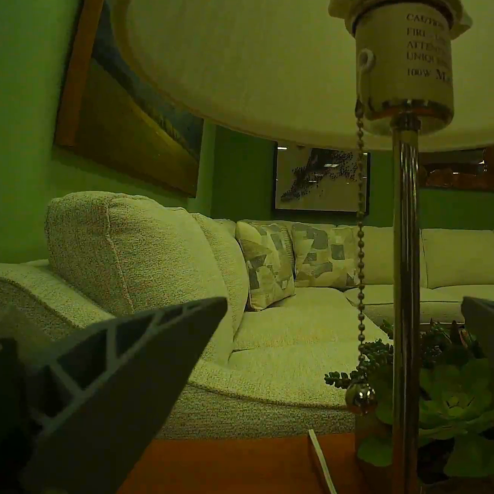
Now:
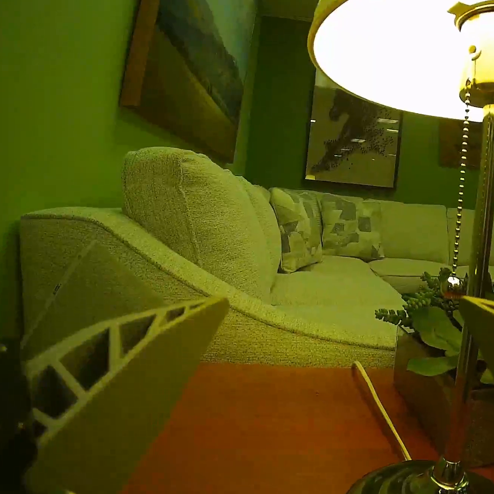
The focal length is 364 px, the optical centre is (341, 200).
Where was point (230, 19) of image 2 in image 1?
hidden
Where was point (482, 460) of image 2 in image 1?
out of view
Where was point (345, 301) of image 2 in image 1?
[317, 339]
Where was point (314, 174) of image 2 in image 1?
[284, 202]
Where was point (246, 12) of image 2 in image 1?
hidden
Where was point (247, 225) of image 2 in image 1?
[193, 271]
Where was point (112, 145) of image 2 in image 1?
[47, 189]
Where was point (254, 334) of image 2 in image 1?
[193, 404]
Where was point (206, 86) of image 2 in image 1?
[157, 120]
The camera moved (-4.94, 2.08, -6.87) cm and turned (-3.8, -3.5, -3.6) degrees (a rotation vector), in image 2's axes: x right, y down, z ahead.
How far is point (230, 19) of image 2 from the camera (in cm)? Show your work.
In image 1: hidden, so can't triangulate
Estimated depth ≈ 159.5 cm
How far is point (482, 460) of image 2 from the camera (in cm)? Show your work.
In image 1: out of view, so can't triangulate
Estimated depth ≈ 32.9 cm
